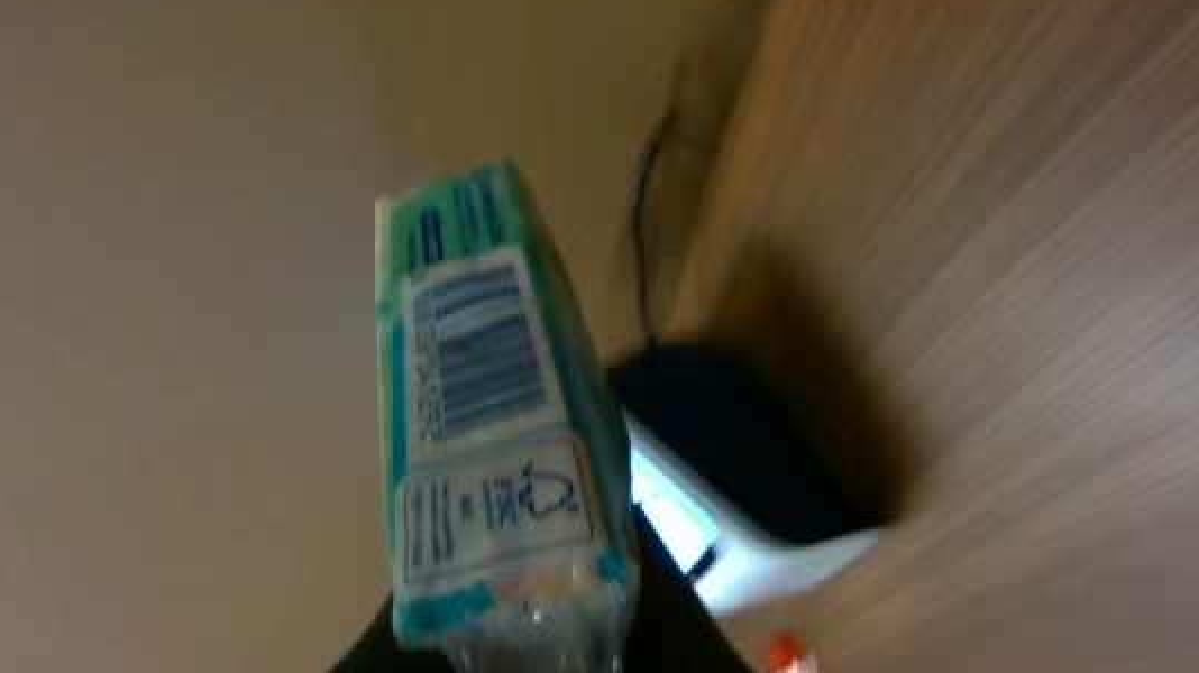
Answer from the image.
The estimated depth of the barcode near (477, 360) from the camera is 7.9cm.
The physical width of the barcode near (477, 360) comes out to 1.4cm.
